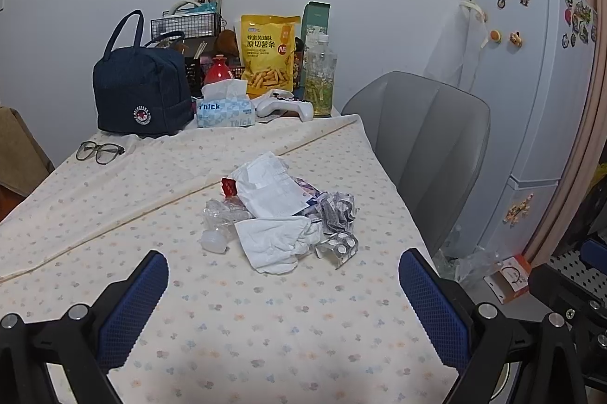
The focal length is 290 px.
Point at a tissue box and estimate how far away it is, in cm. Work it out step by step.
Location: (218, 112)
Opposite edges: (197, 114), (254, 111)
Size in the image = sqrt((254 - 197)**2 + (114 - 111)**2) = 57 px
Real size ~ 13.4 cm
Depth = focal length * real size / size in the image = 290 * 13.4 / 57 = 68.2 cm
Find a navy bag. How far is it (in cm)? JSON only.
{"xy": [141, 87], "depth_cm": 52.9}
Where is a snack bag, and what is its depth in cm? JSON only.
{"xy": [267, 37], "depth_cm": 89.0}
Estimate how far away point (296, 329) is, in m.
0.247
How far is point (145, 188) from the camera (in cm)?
43.4
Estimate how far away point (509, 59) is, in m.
0.810
